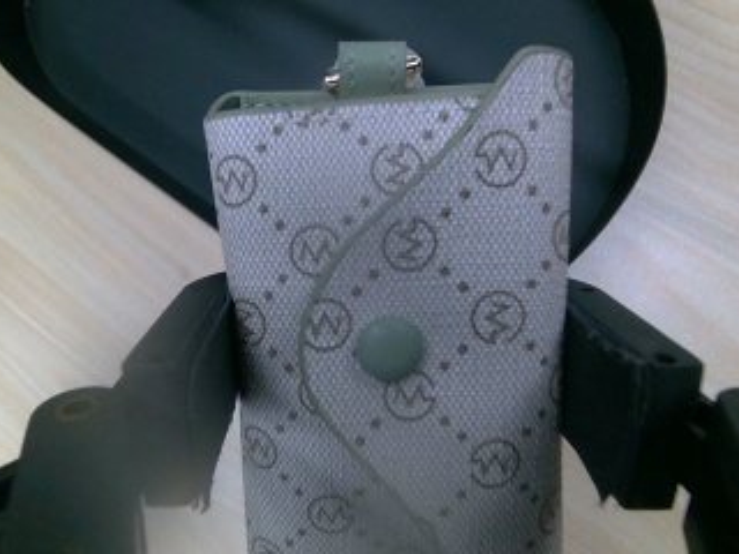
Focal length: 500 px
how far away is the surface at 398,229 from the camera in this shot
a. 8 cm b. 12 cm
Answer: a
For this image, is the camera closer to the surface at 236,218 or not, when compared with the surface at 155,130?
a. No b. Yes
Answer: b
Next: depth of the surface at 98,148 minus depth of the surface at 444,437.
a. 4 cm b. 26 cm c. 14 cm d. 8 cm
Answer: c
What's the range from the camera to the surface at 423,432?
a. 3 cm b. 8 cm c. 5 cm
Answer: b
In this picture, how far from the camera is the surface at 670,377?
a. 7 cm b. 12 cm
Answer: a
